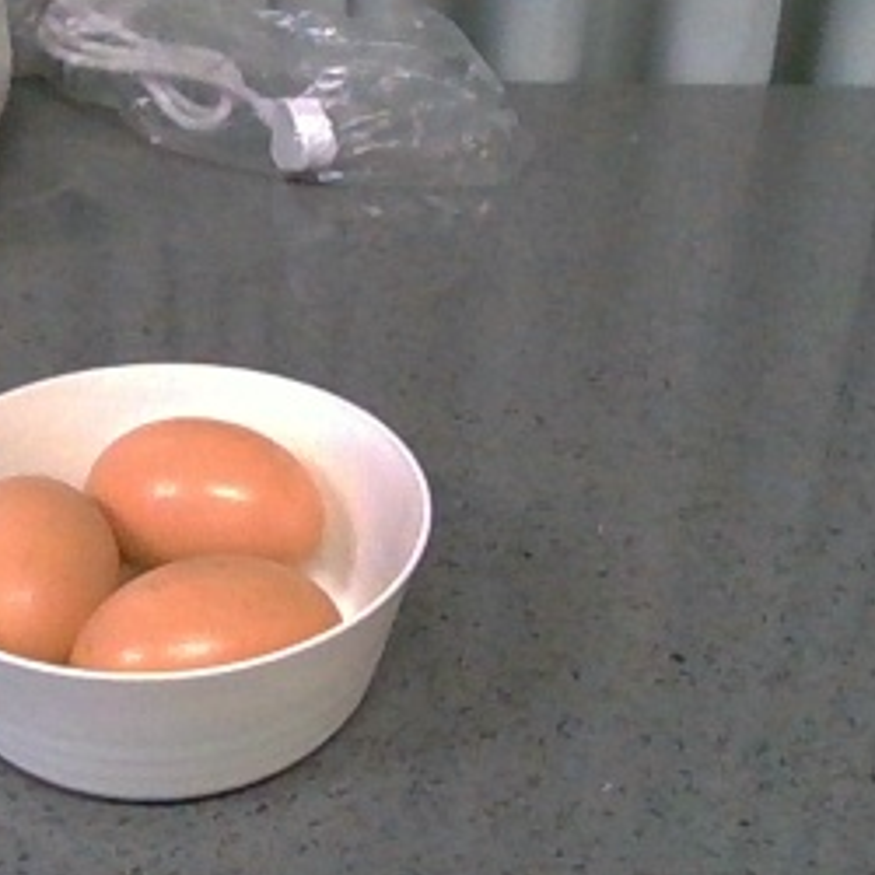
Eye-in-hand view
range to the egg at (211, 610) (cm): 28
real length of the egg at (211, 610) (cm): 5
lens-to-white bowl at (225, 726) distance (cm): 27
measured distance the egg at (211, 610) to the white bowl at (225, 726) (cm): 2
